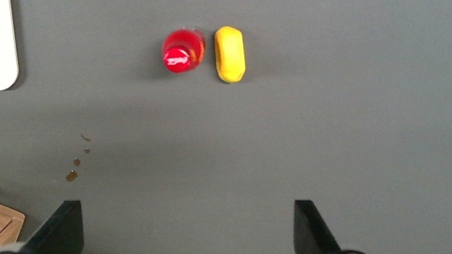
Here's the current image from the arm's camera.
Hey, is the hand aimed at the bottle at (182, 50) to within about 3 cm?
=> no
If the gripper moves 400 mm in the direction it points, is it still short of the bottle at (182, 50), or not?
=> no
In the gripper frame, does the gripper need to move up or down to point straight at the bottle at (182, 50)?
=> up
